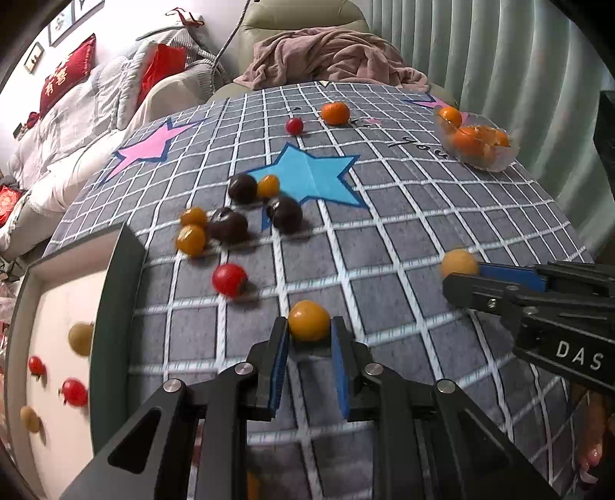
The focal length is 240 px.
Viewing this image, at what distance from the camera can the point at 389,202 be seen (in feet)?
0.611

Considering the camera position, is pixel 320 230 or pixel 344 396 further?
pixel 320 230

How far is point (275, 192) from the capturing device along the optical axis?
0.188 metres

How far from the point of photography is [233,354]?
120mm

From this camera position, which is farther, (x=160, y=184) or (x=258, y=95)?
(x=258, y=95)

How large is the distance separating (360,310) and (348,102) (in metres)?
0.372

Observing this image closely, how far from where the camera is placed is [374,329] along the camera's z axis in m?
0.126

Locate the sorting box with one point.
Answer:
[115, 277]

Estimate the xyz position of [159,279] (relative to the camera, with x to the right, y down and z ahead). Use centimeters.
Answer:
(-11.2, 1.2, 15.0)

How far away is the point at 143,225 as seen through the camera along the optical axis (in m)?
0.186

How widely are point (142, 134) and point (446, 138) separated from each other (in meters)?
0.557

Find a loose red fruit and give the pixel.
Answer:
(229, 280)

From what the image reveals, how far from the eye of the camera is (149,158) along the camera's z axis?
0.910ft

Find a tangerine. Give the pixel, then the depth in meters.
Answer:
(336, 112), 0.261 meters

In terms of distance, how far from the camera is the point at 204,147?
0.875 ft

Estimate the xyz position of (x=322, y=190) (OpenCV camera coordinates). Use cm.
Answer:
(1.0, -6.1, 19.6)

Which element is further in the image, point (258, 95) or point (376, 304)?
point (258, 95)

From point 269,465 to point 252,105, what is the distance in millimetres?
495

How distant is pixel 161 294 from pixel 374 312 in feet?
0.469

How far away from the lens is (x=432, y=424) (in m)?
0.055

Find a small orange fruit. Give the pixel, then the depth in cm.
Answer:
(309, 326), 11.1 cm
